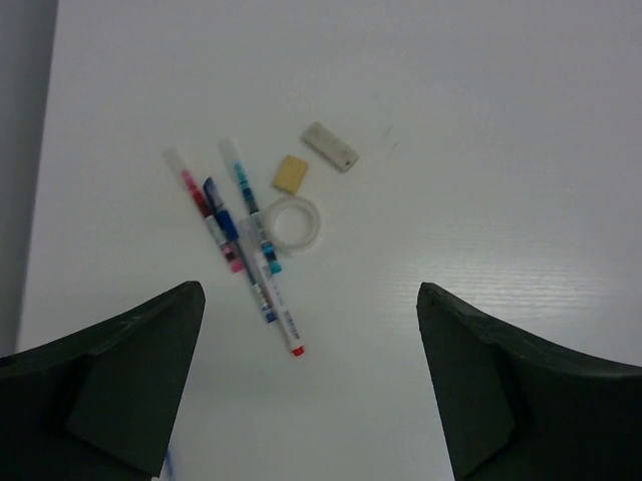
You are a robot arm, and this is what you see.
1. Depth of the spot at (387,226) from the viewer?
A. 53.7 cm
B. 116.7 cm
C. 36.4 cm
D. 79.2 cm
C
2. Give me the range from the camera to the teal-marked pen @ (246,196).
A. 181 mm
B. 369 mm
B
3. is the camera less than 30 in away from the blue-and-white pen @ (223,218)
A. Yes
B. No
A
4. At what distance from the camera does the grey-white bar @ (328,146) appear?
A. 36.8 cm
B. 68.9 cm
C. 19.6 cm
A
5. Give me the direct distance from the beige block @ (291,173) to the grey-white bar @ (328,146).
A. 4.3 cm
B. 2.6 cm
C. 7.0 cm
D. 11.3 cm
A
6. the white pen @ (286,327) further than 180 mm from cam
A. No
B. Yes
B
